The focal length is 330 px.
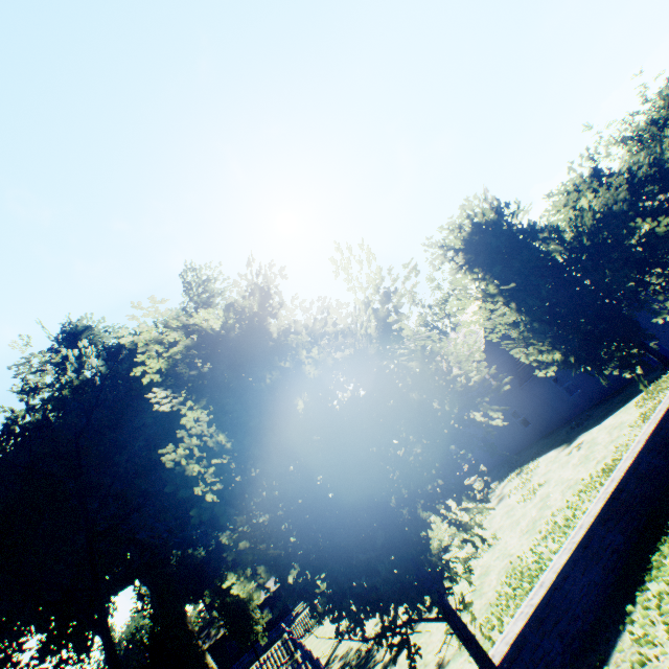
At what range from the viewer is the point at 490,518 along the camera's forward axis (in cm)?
1566

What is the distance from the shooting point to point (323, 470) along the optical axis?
3463mm

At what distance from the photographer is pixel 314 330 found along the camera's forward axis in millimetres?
5414

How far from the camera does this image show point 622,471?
7.32 metres

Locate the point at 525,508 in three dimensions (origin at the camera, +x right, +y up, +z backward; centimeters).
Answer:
(754, -688, -1322)

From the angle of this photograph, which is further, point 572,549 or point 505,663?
point 572,549

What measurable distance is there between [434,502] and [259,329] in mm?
3349

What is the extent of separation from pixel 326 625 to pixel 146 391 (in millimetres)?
20827

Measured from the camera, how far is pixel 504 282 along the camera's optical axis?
8211 millimetres

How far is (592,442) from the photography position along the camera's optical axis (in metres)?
14.1

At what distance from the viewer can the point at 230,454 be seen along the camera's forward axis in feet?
15.2

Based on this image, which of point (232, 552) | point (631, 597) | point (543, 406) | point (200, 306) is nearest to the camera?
point (232, 552)

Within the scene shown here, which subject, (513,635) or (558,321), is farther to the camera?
(558,321)

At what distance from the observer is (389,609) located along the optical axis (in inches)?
144

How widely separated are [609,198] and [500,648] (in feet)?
28.3

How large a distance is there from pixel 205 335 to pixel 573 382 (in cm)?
2331

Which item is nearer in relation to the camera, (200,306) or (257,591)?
(257,591)

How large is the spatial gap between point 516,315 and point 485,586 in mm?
8065

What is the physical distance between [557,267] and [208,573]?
66.3m

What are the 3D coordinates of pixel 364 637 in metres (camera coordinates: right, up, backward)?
(0.35, -3.59, -3.97)

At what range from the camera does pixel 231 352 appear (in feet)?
16.0

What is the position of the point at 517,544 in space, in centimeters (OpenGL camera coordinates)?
(588, -672, -1072)

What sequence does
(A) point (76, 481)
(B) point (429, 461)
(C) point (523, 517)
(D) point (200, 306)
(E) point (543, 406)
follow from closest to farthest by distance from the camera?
(B) point (429, 461), (C) point (523, 517), (A) point (76, 481), (E) point (543, 406), (D) point (200, 306)
